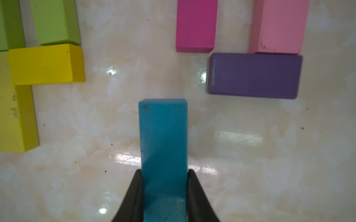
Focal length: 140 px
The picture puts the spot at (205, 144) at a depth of 12.8 cm.
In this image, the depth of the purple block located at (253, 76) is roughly 10.4 cm.
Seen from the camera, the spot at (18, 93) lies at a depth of 11.7 cm.
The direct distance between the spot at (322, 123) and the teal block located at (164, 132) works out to 13.5 cm.
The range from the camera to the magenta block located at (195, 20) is 10.0 cm.
